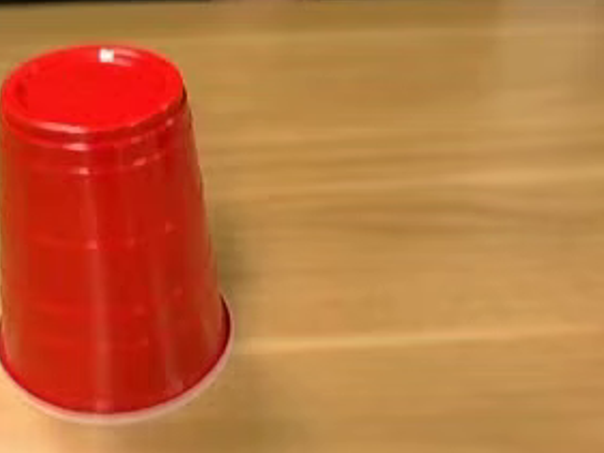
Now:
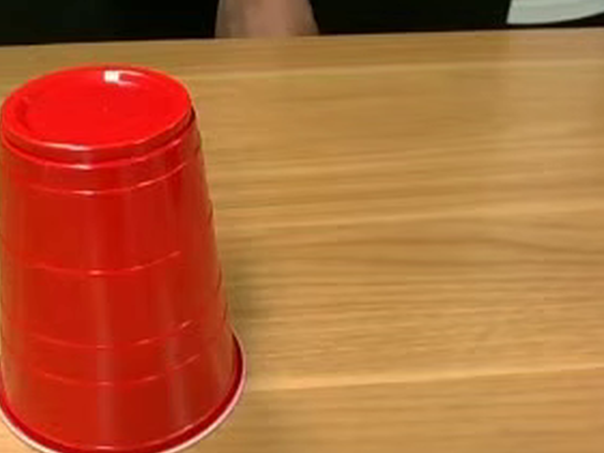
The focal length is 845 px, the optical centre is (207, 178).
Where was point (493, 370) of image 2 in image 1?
[468, 335]
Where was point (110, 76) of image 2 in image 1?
[105, 55]
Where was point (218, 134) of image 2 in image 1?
[213, 99]
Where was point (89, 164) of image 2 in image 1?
[85, 144]
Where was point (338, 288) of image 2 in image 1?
[324, 254]
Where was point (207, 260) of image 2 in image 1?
[197, 232]
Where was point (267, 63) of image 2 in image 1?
[260, 27]
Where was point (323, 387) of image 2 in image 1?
[307, 350]
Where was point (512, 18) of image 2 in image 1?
out of view
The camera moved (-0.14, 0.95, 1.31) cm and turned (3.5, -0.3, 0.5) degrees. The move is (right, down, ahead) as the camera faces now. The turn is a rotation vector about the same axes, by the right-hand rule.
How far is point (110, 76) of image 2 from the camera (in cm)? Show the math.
Match in image 1: (105, 55)
Lens distortion: small
With the camera's turn undone = (105, 55) rotated by (-3.5, 0.3, -0.5) degrees = (109, 108)
Parallax in y = 108 − 76 = 32 px
Pixels from centre = 108 − 178 = -70 px
Depth = (focal length × move down − pixels from centre × move ahead) ÷ parallax = (845 × 0.95 − (-70) × 1.31) ÷ 32 = (802.75 − (-91.7)) ÷ 32 = 894.45 ÷ 32 = 28.0 cm
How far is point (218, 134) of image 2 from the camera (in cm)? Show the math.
Match in image 1: (213, 99)
Lens distortion: small
With the camera's turn undone = (213, 99) rotated by (-3.5, 0.3, -0.5) degrees = (217, 151)
Parallax in y = 151 − 134 = 17 px
Pixels from centre = 151 − 178 = -27 px
Depth = (focal length × move down − pixels from centre × move ahead) ÷ parallax = (845 × 0.95 − (-27) × 1.31) ÷ 17 = (802.75 − (-35.37)) ÷ 17 = 838.12 ÷ 17 = 49.3 cm
